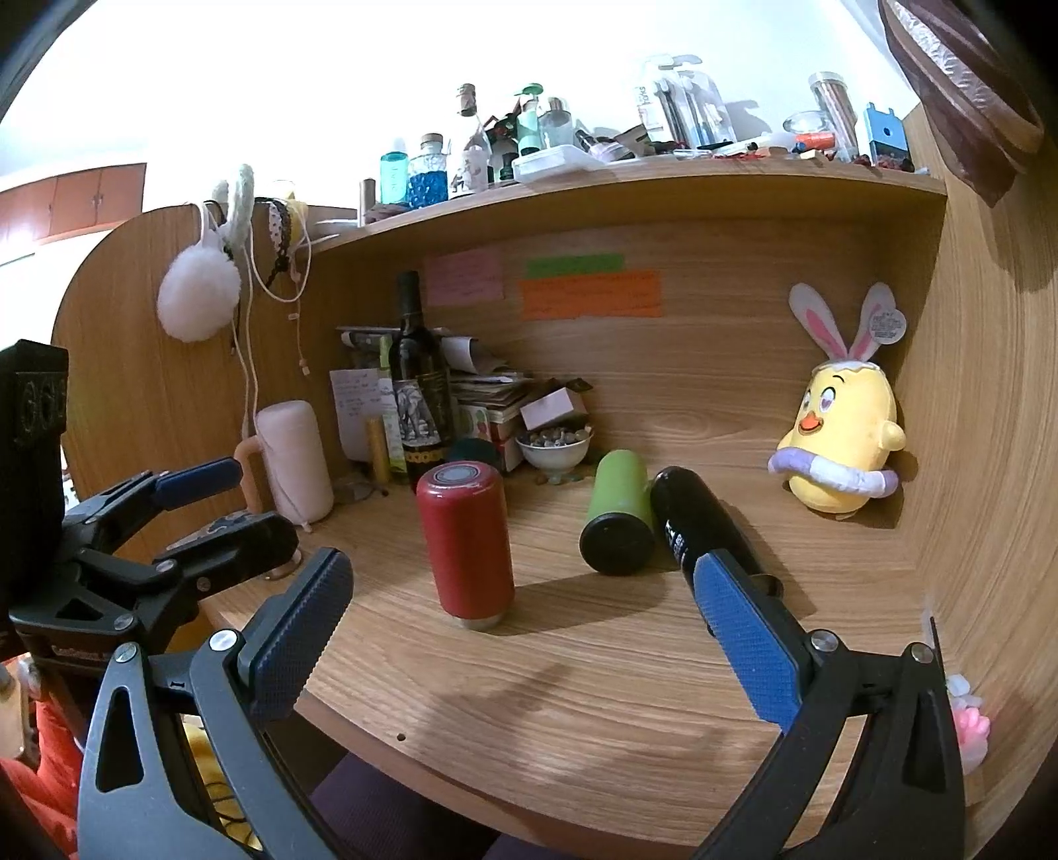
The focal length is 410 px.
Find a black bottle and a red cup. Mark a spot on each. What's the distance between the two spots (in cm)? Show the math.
Black bottle: at (416, 365), depth ≈ 49.4 cm
Red cup: at (461, 497), depth ≈ 25.9 cm
Gap across the image ≈ 15.8 cm
Depth gap = 49.4 - 25.9 = 23.5 cm
Total distance = √(gap across the image² + depth gap²) = √(15.8² + 23.5²) = 28.3 cm
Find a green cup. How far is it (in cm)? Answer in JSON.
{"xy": [619, 530], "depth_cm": 33.9}
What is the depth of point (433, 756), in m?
0.19
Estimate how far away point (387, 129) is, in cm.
53.4
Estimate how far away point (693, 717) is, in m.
0.20
